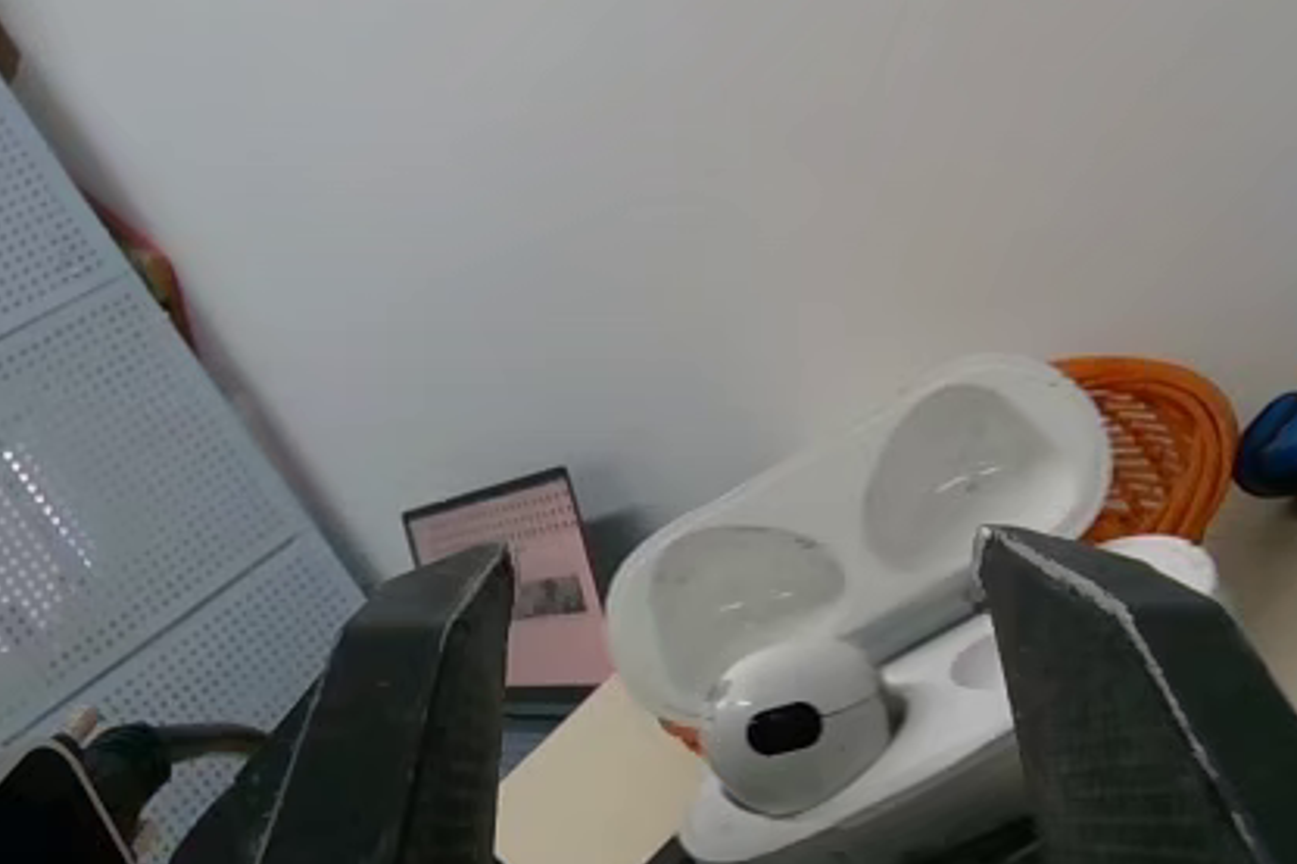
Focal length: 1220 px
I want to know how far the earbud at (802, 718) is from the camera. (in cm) 10.4 cm.
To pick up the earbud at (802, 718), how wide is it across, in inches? Roughly 0.7 in.
